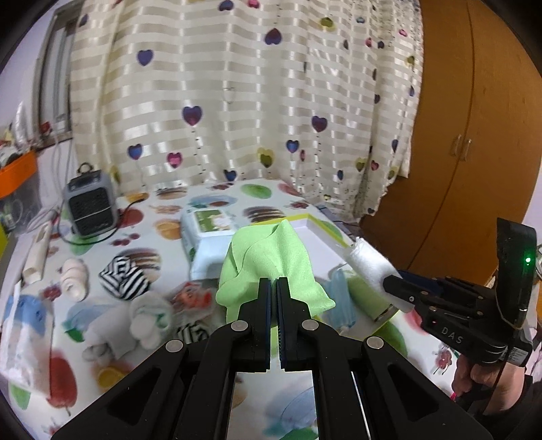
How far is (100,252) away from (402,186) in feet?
3.83

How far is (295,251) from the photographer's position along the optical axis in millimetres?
144

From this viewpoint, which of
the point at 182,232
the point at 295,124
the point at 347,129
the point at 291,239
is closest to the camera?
the point at 291,239

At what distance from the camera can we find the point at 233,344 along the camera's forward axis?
68 millimetres

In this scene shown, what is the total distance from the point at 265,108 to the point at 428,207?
32.30 inches

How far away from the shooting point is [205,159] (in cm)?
61.4

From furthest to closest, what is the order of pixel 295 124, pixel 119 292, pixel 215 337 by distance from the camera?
pixel 295 124 > pixel 119 292 > pixel 215 337

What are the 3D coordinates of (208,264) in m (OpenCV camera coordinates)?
(-0.087, 0.049, 0.283)

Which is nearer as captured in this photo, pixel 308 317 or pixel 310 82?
pixel 308 317

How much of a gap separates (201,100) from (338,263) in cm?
55.8

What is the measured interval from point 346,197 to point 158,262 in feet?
2.75

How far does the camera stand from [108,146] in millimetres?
420

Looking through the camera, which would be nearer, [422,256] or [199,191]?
[199,191]

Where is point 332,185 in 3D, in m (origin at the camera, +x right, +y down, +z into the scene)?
(0.268, -0.192, 0.869)

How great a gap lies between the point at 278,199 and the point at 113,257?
1.424 feet

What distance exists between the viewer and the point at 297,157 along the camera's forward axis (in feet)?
2.23

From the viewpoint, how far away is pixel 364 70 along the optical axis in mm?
574

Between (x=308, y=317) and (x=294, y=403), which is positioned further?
(x=294, y=403)

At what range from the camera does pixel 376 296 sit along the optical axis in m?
0.28

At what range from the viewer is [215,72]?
1.440ft

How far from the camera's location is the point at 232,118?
0.55 metres

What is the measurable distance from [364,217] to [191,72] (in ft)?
3.52

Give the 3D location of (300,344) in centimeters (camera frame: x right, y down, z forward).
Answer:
(1.2, 4.4, 7.1)
